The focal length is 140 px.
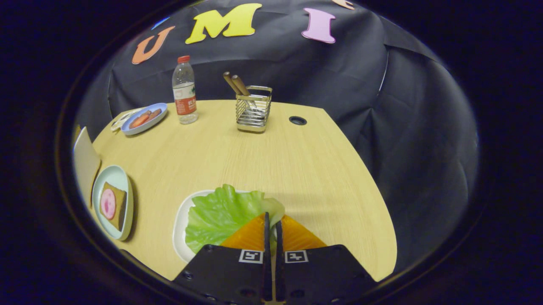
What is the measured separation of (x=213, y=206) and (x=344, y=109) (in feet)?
2.549

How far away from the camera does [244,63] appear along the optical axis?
46.8 cm

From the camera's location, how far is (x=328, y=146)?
0.326m

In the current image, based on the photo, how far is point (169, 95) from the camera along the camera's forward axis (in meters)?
0.494

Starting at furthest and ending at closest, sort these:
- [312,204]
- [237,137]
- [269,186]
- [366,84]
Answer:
[366,84] → [237,137] → [269,186] → [312,204]

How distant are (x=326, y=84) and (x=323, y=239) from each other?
70.9 cm

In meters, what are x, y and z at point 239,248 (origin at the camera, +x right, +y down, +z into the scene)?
(-0.025, 0.074, 0.070)

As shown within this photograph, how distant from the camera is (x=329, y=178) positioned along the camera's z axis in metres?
0.244

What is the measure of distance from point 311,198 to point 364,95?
0.727 metres

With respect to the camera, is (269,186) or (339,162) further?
(339,162)

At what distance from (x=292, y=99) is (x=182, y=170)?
605 millimetres

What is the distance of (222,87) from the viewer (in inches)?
21.45

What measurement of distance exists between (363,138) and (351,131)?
0.090m

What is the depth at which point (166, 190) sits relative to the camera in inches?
6.61

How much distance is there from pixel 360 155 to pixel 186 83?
2.942 ft

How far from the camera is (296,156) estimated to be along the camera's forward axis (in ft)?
0.932

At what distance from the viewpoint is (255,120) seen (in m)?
0.312

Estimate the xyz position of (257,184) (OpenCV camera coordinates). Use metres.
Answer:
(-0.029, 0.054, 0.215)

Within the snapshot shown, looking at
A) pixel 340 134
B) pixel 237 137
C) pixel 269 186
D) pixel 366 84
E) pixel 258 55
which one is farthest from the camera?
pixel 366 84

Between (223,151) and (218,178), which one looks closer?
(218,178)

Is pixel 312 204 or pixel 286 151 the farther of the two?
pixel 286 151

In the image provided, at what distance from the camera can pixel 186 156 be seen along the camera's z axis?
0.790ft

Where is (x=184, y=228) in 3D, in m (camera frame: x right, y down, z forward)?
(-0.125, 0.115, 0.128)
